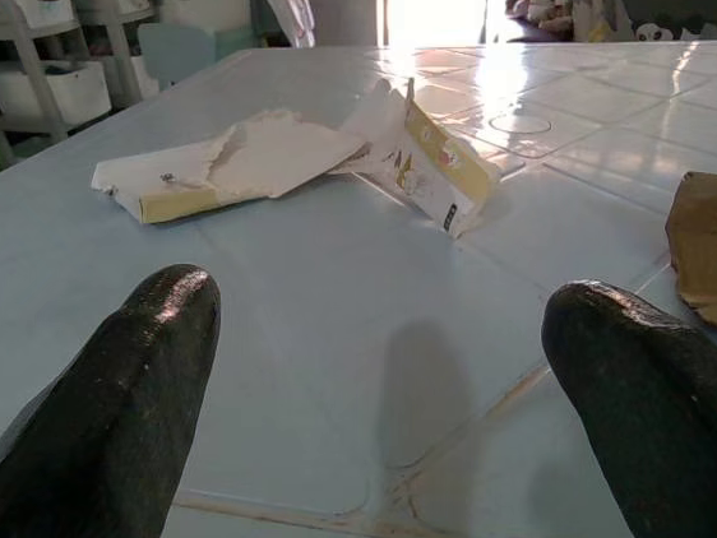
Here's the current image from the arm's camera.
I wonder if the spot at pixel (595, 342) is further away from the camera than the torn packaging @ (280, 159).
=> nope
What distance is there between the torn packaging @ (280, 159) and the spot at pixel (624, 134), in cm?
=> About 27 centimetres apart.
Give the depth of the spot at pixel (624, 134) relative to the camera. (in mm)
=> Depth: 399 millimetres.
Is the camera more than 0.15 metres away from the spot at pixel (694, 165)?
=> yep
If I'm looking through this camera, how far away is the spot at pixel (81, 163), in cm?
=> The camera is 39 centimetres from the spot at pixel (81, 163).
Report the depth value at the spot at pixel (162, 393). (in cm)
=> Looks like 7 centimetres.
